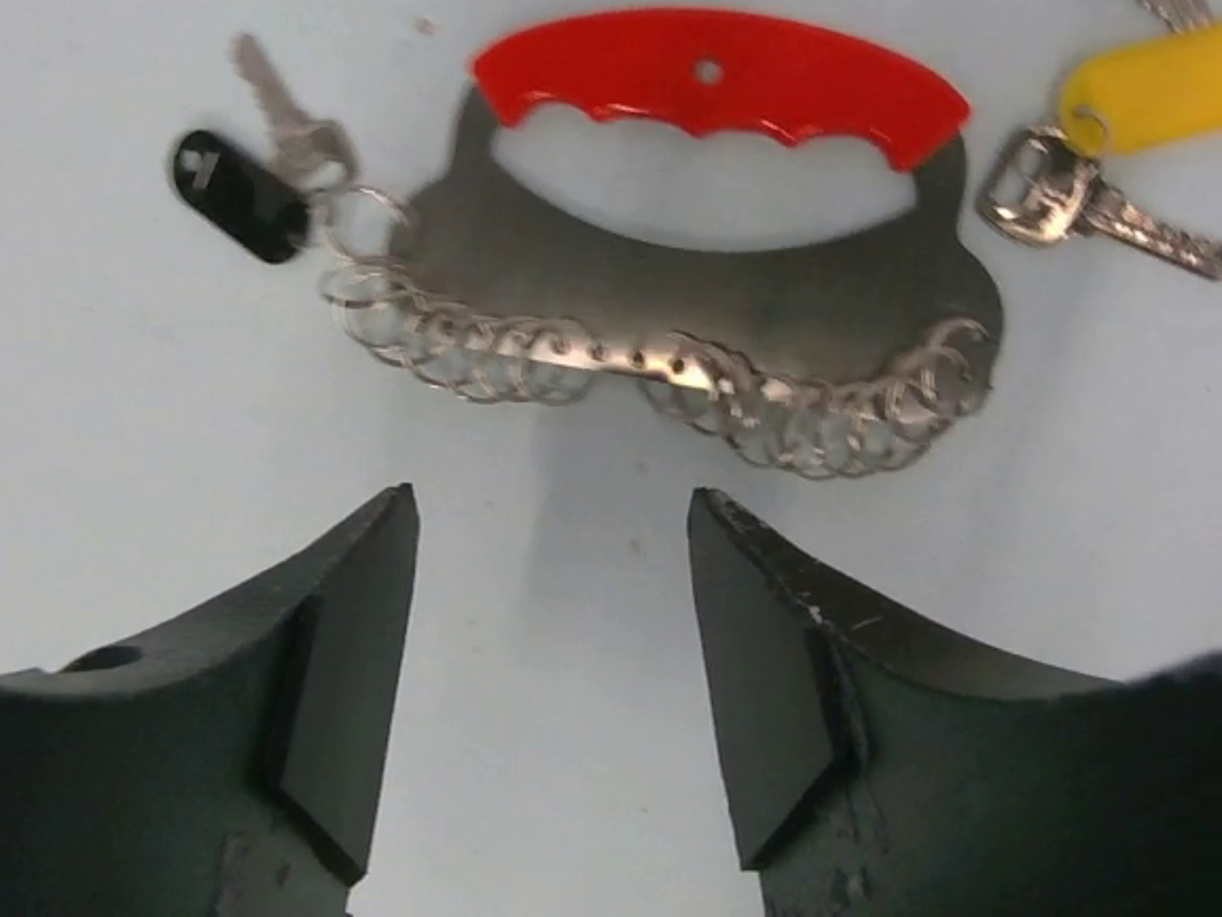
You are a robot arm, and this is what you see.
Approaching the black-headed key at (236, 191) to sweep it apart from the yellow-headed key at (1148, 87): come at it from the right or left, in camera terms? Right.
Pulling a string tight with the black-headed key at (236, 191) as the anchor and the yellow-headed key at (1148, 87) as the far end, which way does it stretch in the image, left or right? Right.
